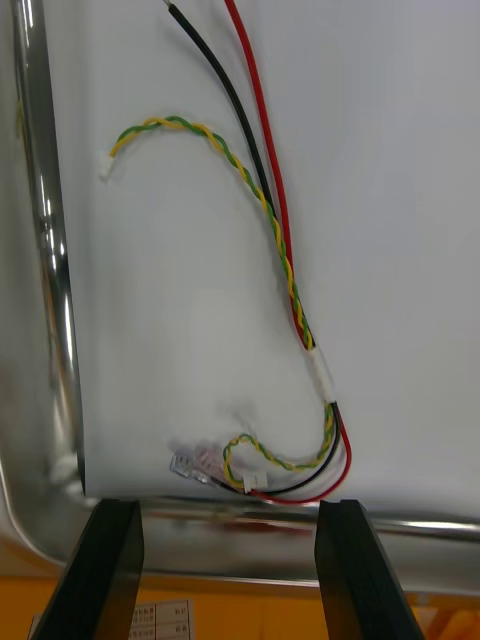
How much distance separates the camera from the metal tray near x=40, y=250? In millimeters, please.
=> 117 millimeters
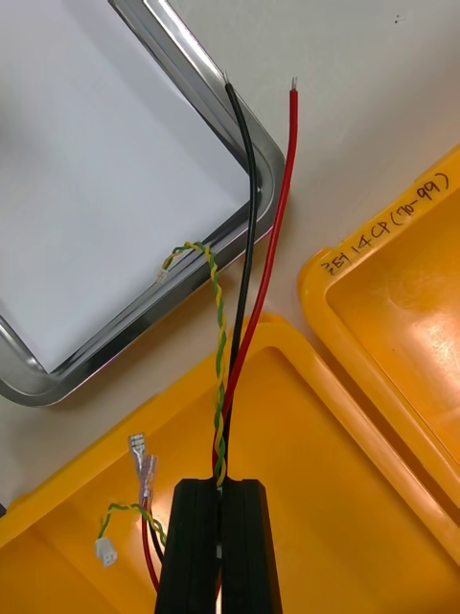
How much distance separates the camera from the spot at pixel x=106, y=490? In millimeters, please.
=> 314 millimeters
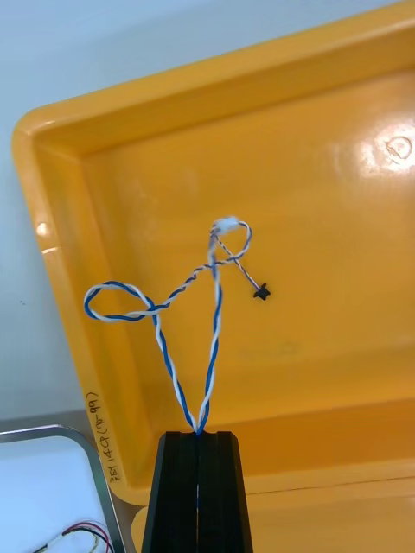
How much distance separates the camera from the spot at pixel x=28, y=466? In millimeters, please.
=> 351 millimeters
